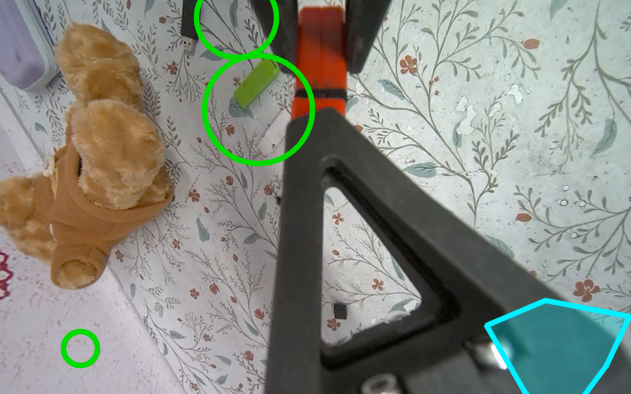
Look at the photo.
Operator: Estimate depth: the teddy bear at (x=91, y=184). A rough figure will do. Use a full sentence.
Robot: Looking through the camera, the teddy bear at (x=91, y=184) is about 259 mm away.
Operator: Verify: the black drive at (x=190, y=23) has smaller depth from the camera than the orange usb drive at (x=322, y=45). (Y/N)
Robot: N
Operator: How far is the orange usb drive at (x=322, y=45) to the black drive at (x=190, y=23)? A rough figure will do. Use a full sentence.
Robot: In the real scene, the orange usb drive at (x=322, y=45) and the black drive at (x=190, y=23) are separated by 272 mm, point to point.
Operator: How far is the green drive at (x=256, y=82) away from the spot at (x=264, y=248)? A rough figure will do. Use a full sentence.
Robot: The distance of the green drive at (x=256, y=82) from the spot at (x=264, y=248) is about 178 mm.
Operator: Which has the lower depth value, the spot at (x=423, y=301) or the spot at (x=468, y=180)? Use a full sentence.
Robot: Checking the spot at (x=423, y=301) against the spot at (x=468, y=180), the one with less depth is the spot at (x=423, y=301).
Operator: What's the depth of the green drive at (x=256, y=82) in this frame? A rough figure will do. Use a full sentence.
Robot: From the viewpoint of this photo, the green drive at (x=256, y=82) is 279 mm away.
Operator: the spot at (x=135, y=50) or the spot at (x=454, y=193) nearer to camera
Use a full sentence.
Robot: Between the spot at (x=135, y=50) and the spot at (x=454, y=193), the one closer to the camera is the spot at (x=454, y=193).
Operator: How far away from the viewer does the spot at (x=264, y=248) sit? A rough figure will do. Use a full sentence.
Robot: The camera is separated from the spot at (x=264, y=248) by 332 mm.
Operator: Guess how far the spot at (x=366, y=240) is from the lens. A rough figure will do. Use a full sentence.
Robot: The depth at the spot at (x=366, y=240) is 286 mm.
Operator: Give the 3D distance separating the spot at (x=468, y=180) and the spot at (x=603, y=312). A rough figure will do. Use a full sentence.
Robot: The spot at (x=468, y=180) and the spot at (x=603, y=312) are 162 mm apart.
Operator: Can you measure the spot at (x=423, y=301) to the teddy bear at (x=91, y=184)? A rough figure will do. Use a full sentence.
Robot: In the real scene, the spot at (x=423, y=301) and the teddy bear at (x=91, y=184) are separated by 312 mm, point to point.
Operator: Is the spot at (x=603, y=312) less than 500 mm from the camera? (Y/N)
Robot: Y
